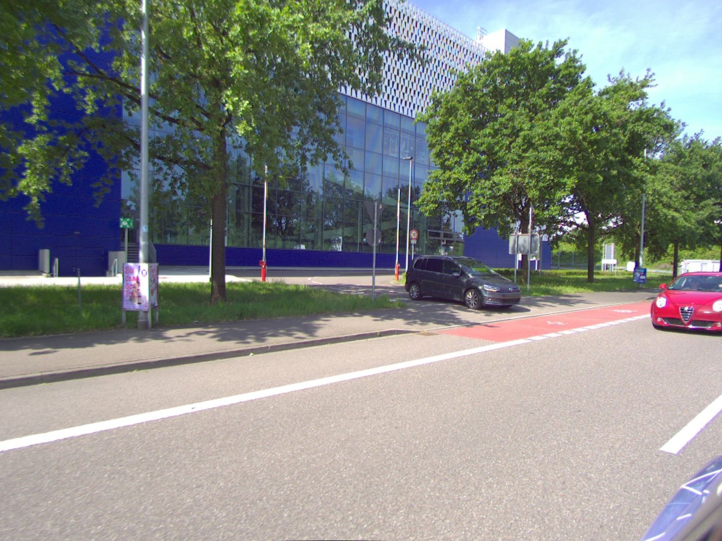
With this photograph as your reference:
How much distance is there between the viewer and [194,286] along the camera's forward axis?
17.9 m

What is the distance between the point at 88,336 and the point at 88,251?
1881 centimetres

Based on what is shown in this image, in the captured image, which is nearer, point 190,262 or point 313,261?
point 190,262

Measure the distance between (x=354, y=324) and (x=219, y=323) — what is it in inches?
117

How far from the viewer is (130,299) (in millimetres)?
8534

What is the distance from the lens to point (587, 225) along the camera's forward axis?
3464 cm

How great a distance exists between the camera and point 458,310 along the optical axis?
13.8 m

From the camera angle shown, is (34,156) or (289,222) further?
(289,222)

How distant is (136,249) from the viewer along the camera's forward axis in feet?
96.4

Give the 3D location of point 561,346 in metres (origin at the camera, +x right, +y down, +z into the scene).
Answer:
(3.76, 1.38, 8.69)

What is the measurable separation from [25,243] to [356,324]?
796 inches

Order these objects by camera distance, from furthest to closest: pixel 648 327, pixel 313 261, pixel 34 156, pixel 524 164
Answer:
1. pixel 313 261
2. pixel 524 164
3. pixel 34 156
4. pixel 648 327

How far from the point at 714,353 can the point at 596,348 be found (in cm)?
189

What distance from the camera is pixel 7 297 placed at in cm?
1305

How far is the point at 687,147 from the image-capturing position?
37.3 metres

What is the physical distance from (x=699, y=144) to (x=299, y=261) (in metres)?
34.6

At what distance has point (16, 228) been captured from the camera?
21.1 m

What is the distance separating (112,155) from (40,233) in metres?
11.1

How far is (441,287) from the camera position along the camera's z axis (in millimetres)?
15918

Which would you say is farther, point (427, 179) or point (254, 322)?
point (427, 179)

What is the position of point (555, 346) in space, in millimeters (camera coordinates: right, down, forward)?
(3609, 1369, 8564)

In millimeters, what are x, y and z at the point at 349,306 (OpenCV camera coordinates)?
(-340, 974, 12509)

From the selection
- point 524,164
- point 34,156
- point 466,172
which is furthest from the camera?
point 466,172
